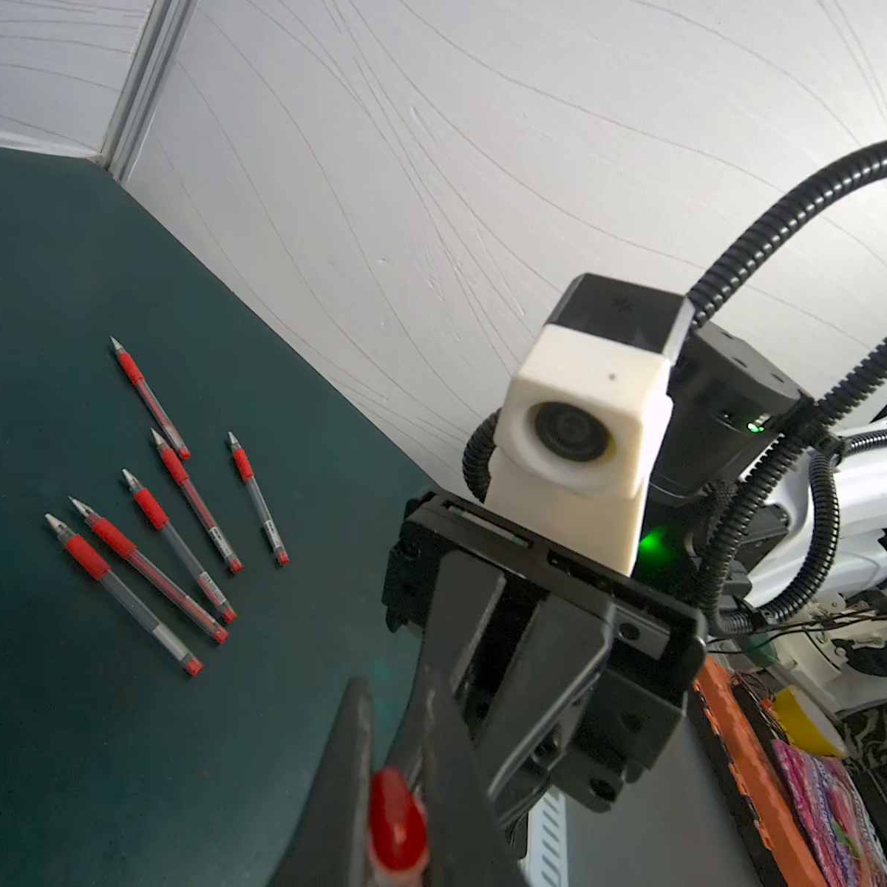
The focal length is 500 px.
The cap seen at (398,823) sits 0.023 metres from the gripper's fingertips.
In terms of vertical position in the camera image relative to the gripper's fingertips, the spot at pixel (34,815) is further down.
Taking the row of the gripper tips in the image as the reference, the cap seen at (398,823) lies below it.
